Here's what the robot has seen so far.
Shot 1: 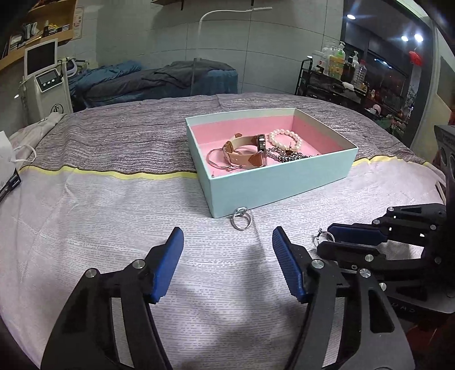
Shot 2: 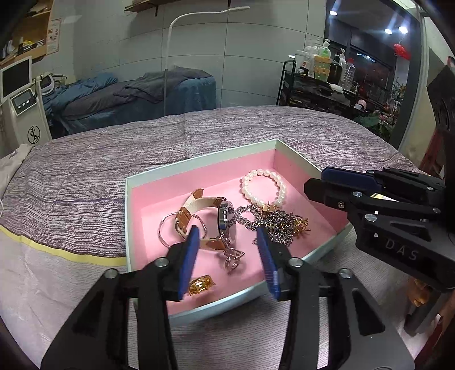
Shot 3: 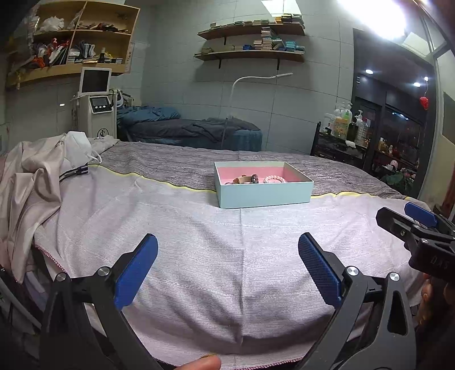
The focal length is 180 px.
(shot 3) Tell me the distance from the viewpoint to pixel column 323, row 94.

Measured from the camera, pixel column 323, row 94 is 48.8 inches away.

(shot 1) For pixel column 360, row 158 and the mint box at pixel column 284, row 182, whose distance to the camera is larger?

Of pixel column 360, row 158 and the mint box at pixel column 284, row 182, the camera is farther from pixel column 360, row 158.

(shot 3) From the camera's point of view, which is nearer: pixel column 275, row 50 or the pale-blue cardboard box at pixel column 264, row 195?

Between pixel column 275, row 50 and the pale-blue cardboard box at pixel column 264, row 195, the one more in the foreground is the pale-blue cardboard box at pixel column 264, row 195.

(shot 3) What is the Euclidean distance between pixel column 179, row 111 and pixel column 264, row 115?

Pixel column 264, row 115 lies at a distance from pixel column 179, row 111 of about 46.9 inches.

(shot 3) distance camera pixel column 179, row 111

Pixel column 179, row 111 sits 84.6 inches from the camera.

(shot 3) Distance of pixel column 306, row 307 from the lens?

The distance from the camera to pixel column 306, row 307 comes out to 5.6 inches.

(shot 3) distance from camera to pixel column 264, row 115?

Relative to the camera, pixel column 264, row 115 sits at a depth of 63.1 inches.

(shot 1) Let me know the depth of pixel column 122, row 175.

From where the picture was taken, pixel column 122, row 175 is about 7.8 inches away.

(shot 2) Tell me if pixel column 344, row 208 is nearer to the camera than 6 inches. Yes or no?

yes

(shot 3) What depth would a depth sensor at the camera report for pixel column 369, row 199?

The picture puts pixel column 369, row 199 at a depth of 13.9 inches.

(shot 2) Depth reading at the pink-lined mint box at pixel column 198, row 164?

From the lens, the pink-lined mint box at pixel column 198, row 164 is about 7.8 inches away.

